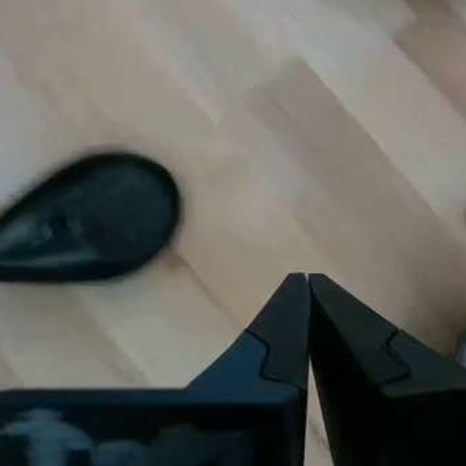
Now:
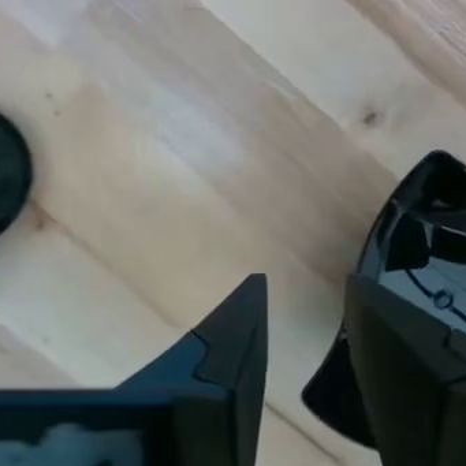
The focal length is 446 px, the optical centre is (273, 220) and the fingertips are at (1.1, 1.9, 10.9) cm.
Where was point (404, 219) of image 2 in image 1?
out of view
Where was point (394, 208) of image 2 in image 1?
out of view
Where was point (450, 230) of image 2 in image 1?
out of view
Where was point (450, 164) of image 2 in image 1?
out of view
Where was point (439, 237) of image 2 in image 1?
out of view
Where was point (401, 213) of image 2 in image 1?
out of view
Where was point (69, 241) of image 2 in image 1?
[193, 284]
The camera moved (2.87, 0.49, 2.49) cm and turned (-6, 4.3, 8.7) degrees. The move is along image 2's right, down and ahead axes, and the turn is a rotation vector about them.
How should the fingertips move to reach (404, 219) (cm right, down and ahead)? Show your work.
Match in image 1: out of view, so can't triangulate
Estimated depth ≈ 12.4 cm
Right of the camera = (x − centre x) × depth / focal length = (404 − 273) × 12.4 / 446 = 3.6 cm
Down from the camera = (y − centre y) × depth / focal length = (219 − 220) × 12.4 / 446 = 0.0 cm
Offset = (right, down, depth) − fingertips = (3.6, 0.0, 12.4) − (1.1, 1.9, 10.9) = (2.5, -1.9, 1.5) cm
Is that point where the fingertips would close? no
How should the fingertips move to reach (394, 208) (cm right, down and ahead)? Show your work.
Match in image 1: out of view, so can't triangulate
Estimated depth ≈ 12.4 cm
Right of the camera = (x − centre x) × depth / focal length = (394 − 273) × 12.4 / 446 = 3.4 cm
Down from the camera = (y − centre y) × depth / focal length = (208 − 220) × 12.4 / 446 = -0.3 cm
Offset = (right, down, depth) − fingertips = (3.4, -0.3, 12.4) − (1.1, 1.9, 10.9) = (2.3, -2.2, 1.5) cm
Is that point where the fingertips would close? no
